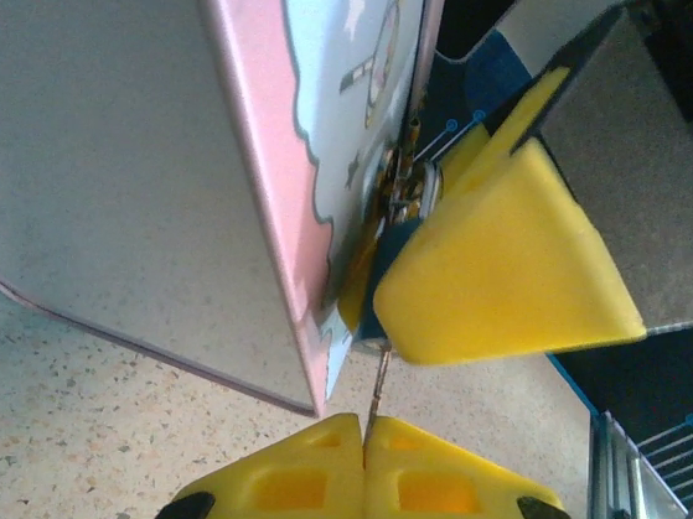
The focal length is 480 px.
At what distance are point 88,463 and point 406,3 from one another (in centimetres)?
19.5

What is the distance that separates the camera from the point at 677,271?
0.081 meters

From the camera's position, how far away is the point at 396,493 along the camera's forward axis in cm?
6.5

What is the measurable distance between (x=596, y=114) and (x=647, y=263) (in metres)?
0.027

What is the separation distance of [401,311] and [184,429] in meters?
0.176

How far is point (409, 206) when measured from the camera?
0.103 meters

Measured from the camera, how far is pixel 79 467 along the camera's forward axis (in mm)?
184

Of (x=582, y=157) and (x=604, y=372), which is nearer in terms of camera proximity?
(x=582, y=157)

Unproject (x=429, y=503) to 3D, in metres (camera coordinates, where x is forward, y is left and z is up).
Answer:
(0.072, -0.013, -0.037)

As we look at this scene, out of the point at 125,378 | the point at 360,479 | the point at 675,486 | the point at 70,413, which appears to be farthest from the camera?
the point at 675,486

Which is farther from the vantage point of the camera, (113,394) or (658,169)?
(113,394)

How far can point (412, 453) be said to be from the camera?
0.243ft

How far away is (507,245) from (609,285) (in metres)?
0.017

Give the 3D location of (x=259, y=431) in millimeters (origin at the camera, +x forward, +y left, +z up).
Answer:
(251, 45, -90)

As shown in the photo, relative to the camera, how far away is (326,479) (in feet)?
0.228

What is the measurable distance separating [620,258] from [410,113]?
5.3 centimetres

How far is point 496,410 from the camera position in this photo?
452 mm

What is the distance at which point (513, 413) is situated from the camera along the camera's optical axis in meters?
0.476

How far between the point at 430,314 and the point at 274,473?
0.117ft

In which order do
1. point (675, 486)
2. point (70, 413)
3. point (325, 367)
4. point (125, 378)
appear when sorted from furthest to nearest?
point (675, 486), point (125, 378), point (70, 413), point (325, 367)

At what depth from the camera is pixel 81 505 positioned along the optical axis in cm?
17.6

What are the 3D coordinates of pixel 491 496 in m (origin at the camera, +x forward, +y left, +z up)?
(0.063, -0.019, -0.032)
